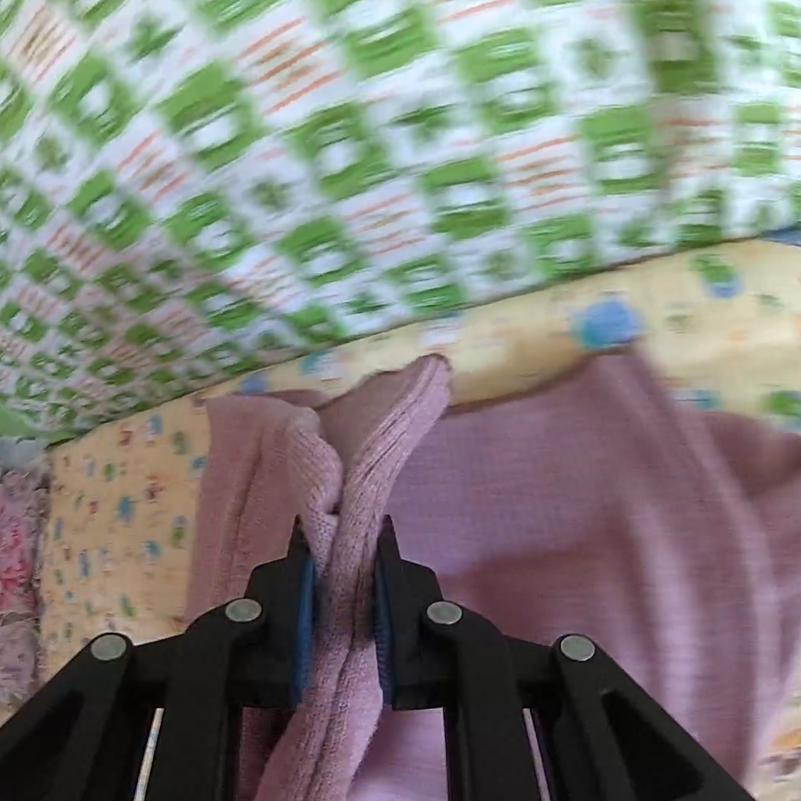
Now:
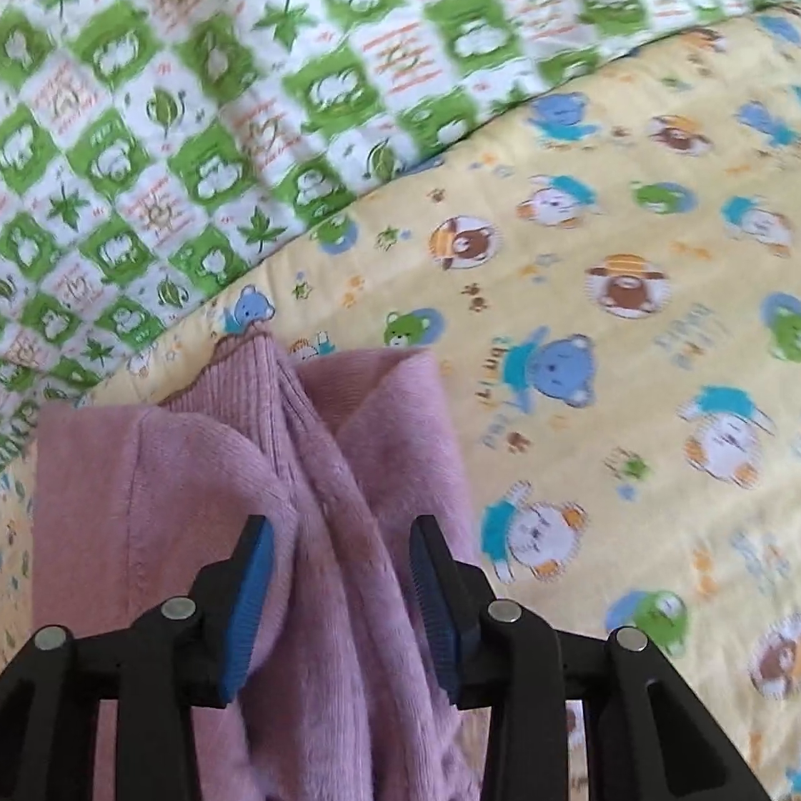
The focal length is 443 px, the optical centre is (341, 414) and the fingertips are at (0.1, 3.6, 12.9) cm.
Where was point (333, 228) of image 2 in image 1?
[707, 266]
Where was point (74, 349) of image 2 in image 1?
[336, 295]
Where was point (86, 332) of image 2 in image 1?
[364, 280]
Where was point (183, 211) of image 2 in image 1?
[570, 185]
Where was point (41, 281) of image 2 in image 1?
[337, 201]
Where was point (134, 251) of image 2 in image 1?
[483, 208]
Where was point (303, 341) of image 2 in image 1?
[682, 380]
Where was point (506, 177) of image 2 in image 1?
out of view
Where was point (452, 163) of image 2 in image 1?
out of view
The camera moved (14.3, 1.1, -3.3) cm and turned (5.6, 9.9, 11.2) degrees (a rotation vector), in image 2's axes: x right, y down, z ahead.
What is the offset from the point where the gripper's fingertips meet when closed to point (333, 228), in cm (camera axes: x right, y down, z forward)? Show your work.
Match in image 1: (707, 266)
Lens distortion: too large to triangulate
Depth ~ 22.2 cm
Right of the camera ~ -0.4 cm
Down from the camera ~ -9.9 cm
From the fingertips = (right, down, depth) - fingertips = (-0.4, -9.9, 22.2) - (0.1, 3.6, 12.9) = (-0.5, -13.5, 9.3) cm
Between the fingers? no
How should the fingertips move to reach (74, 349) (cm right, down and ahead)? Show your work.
Match in image 1: (336, 295)
Lens distortion: too large to triangulate
Depth ~ 28.7 cm
Right of the camera ~ -20.1 cm
Down from the camera ~ -4.9 cm
From the fingertips = (right, down, depth) - fingertips = (-20.1, -4.9, 28.7) - (0.1, 3.6, 12.9) = (-20.2, -8.5, 15.8) cm
Between the fingers? no
